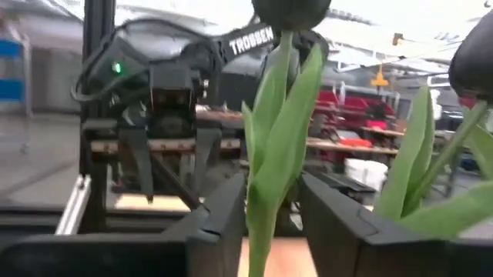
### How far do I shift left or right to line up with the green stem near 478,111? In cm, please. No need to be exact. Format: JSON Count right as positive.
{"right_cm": 8}

